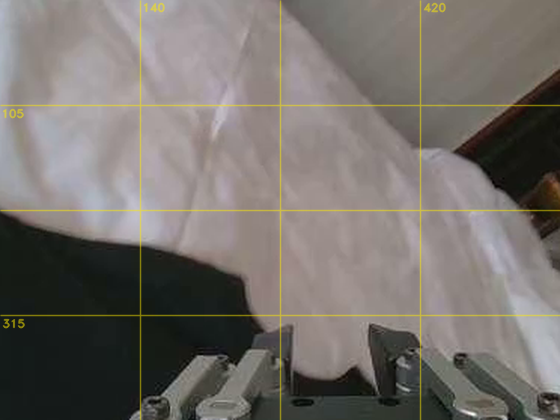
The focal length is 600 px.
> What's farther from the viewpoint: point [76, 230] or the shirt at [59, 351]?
point [76, 230]
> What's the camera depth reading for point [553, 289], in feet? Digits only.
4.6
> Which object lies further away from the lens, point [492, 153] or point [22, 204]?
point [492, 153]
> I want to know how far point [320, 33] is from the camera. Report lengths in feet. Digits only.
11.3
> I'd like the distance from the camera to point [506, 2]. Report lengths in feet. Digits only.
10.9
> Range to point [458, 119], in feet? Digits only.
12.1
